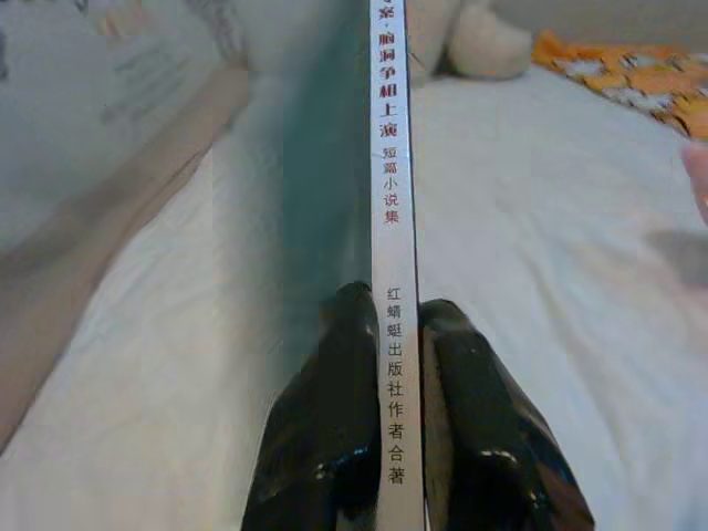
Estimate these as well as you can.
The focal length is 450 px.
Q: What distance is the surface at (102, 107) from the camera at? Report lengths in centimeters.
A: 57.8 cm
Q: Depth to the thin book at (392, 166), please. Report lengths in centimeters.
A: 9.7 cm
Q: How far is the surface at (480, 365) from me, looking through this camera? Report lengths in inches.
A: 2.8 in
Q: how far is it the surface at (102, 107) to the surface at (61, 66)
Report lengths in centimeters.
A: 6.9 cm
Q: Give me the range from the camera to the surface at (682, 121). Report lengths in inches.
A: 29.3 in
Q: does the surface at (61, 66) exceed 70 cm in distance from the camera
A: nope
